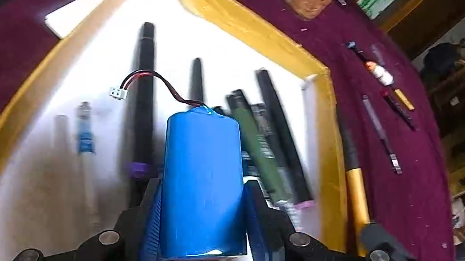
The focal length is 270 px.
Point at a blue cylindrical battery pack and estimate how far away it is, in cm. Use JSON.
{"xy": [202, 178], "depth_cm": 11.0}
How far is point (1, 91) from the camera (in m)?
0.153
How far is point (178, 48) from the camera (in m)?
0.240
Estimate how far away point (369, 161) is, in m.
0.327
